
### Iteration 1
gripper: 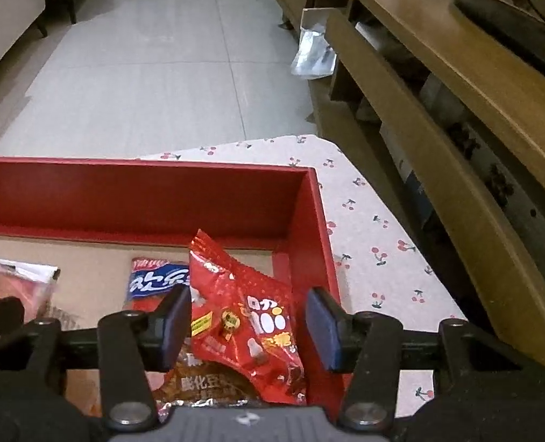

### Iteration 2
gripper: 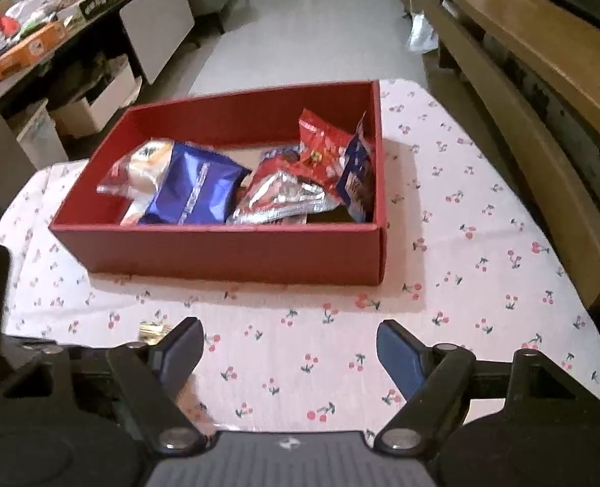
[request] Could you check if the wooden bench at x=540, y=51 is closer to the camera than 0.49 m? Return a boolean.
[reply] True
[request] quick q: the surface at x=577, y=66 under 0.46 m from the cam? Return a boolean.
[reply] True
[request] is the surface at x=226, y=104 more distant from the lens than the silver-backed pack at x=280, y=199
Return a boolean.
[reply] True
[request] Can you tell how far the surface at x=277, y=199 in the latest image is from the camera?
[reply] Maybe 0.300 m.
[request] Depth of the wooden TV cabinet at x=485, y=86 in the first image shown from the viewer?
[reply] It's roughly 0.283 m from the lens.
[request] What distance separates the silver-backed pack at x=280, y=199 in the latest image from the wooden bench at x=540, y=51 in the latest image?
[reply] That's roughly 0.272 m.
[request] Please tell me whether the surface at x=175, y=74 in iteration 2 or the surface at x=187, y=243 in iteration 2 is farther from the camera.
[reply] Probably the surface at x=175, y=74 in iteration 2.
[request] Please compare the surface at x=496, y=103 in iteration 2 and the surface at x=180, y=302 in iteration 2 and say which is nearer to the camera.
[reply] The surface at x=180, y=302 in iteration 2 is nearer.
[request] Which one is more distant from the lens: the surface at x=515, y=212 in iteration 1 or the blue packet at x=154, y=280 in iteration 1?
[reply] The more distant is the surface at x=515, y=212 in iteration 1.
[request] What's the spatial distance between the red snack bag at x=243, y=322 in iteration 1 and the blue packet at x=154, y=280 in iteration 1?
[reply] It comes to 0.070 m.
